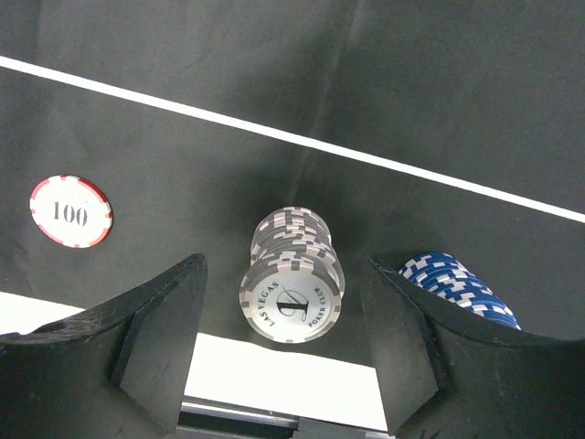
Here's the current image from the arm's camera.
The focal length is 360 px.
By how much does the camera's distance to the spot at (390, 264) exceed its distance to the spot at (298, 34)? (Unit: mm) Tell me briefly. Something like 48 millimeters.
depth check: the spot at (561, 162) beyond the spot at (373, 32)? yep
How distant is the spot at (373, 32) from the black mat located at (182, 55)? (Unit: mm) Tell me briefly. Close to 83 millimeters.
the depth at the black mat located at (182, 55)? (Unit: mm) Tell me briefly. 156 millimeters, roughly.
